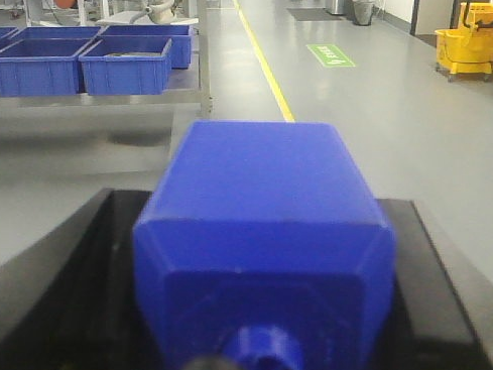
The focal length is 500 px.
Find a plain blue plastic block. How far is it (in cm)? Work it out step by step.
Position in the image: (264, 241)
Opposite edges: (134, 250), (394, 256)
Apparent size = sqrt((394 - 134)^2 + (256 - 250)^2) = 260 px
Actual size ≈ 4.1 cm
Depth = focal length * actual size / apparent size = 500 * 4.1 / 260 = 7.9 cm
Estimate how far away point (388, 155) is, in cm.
246.6
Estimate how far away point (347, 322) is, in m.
0.074
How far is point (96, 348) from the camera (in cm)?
7.9
